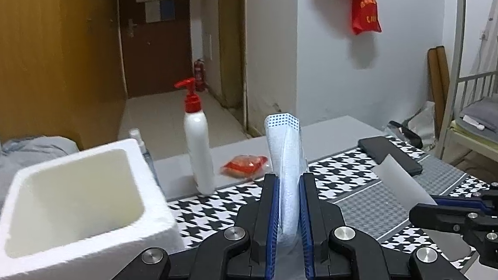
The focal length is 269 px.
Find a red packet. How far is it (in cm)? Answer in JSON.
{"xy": [244, 164], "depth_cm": 50.2}
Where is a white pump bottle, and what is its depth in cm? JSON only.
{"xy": [198, 149], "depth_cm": 41.0}
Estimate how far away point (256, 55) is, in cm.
202.6
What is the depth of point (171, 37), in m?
3.490
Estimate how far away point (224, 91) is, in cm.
299.9
